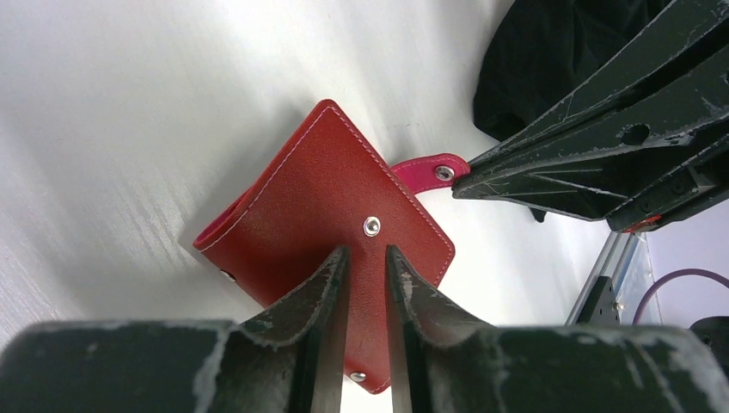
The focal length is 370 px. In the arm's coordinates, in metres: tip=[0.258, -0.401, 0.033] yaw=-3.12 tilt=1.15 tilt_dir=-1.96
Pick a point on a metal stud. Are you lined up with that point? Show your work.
Metal stud: pixel (373, 225)
Going straight down, the gripper lands at: (327, 253)
Offset right in the image ~ 0.009 m
Offset up in the image ~ 0.012 m
Image right, in the arm's axes = (cos(yaw), sin(yaw)) = (cos(-3.12), sin(-3.12)) = (-1.000, -0.022)
Image up, in the arm's axes = (-sin(yaw), cos(yaw)) = (0.022, -1.000)
Move = offset right * image right + offset up * image up = 0.009 * (-1.000, -0.022) + 0.012 * (0.022, -1.000) = (-0.009, -0.012) m
Target = tip + move = (0.258, -0.401) + (-0.009, -0.012) = (0.249, -0.413) m
Length of the move = sqrt((-0.009)**2 + (-0.012)**2) = 0.015 m
Lined up (within 0.02 m)? 0.015 < 0.02, so yes
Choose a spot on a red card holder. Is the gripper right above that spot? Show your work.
Red card holder: pixel (327, 185)
Going straight down, the gripper lands at: (327, 253)
Offset right in the image ~ -0.015 m
Offset up in the image ~ 0.026 m
Image right, in the arm's axes = (cos(yaw), sin(yaw)) = (cos(-3.12), sin(-3.12)) = (-1.000, -0.022)
Image up, in the arm's axes = (-sin(yaw), cos(yaw)) = (0.022, -1.000)
Move = offset right * image right + offset up * image up = -0.015 * (-1.000, -0.022) + 0.026 * (0.022, -1.000) = (0.016, -0.026) m
Target = tip + move = (0.258, -0.401) + (0.016, -0.026) = (0.274, -0.427) m
Length of the move = sqrt(0.016**2 + (-0.026)**2) = 0.031 m
Lined up (within 0.02 m)? 0.031 >= 0.02, so no
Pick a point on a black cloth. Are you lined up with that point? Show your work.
Black cloth: pixel (560, 36)
Going straight down, the gripper lands at: (327, 253)
Offset right in the image ~ 0.184 m
Offset up in the image ~ 0.159 m
Image right, in the arm's axes = (cos(yaw), sin(yaw)) = (cos(-3.12), sin(-3.12)) = (-1.000, -0.022)
Image up, in the arm's axes = (-sin(yaw), cos(yaw)) = (0.022, -1.000)
Move = offset right * image right + offset up * image up = 0.184 * (-1.000, -0.022) + 0.159 * (0.022, -1.000) = (-0.181, -0.163) m
Target = tip + move = (0.258, -0.401) + (-0.181, -0.163) = (0.077, -0.564) m
Length of the move = sqrt((-0.181)**2 + (-0.163)**2) = 0.244 m
Lined up (within 0.02 m)? 0.244 >= 0.02, so no
